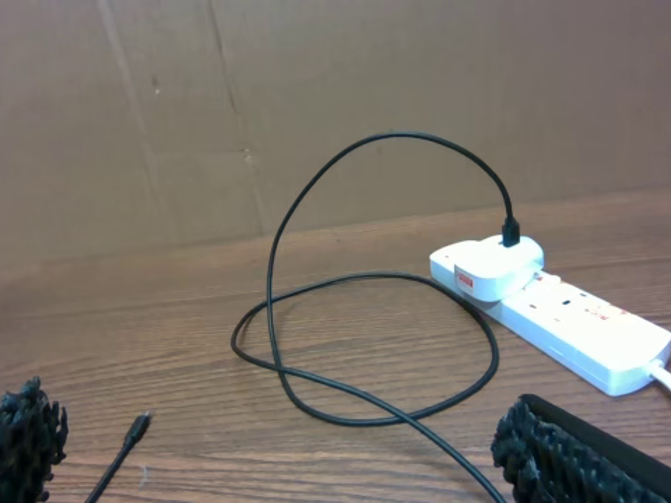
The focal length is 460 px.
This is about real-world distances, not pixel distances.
distance from the spot at (297, 232) to the spot at (587, 468) is roughly 0.58 m
A string stretched from the spot at (393, 141) to the spot at (311, 42) would measure 0.16 m.
Relative to the camera, the spot at (587, 468) sits at a depth of 0.08 m.
From the lens, the spot at (311, 42) is about 0.55 m away.
The straight-line distance between the spot at (496, 359) and the spot at (116, 239) is 0.57 m.
